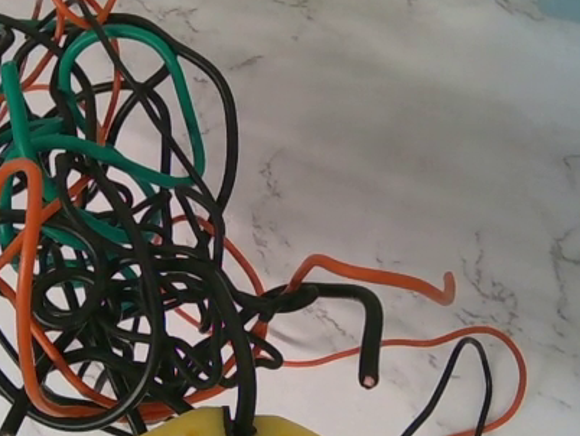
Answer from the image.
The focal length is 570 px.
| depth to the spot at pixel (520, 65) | 20 centimetres |
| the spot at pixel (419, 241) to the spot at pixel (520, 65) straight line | 7 centimetres |
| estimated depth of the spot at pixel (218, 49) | 23 centimetres |
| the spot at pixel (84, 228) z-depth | 11 centimetres |
